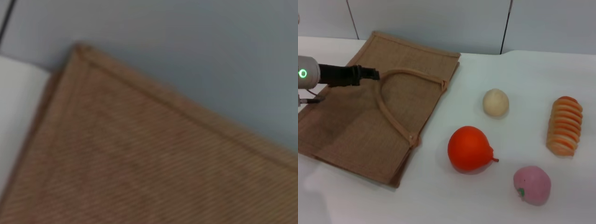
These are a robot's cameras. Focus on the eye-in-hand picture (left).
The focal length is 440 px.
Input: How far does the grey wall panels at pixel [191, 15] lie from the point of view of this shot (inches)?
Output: 11.8 inches
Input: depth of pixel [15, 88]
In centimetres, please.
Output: 30.3 centimetres
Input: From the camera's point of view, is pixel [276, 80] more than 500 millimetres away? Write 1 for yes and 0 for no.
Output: 0
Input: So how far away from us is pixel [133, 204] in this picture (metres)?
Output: 0.277 metres
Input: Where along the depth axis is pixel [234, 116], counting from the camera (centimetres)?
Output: 36.5 centimetres
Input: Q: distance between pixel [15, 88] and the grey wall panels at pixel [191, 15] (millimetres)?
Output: 131 millimetres
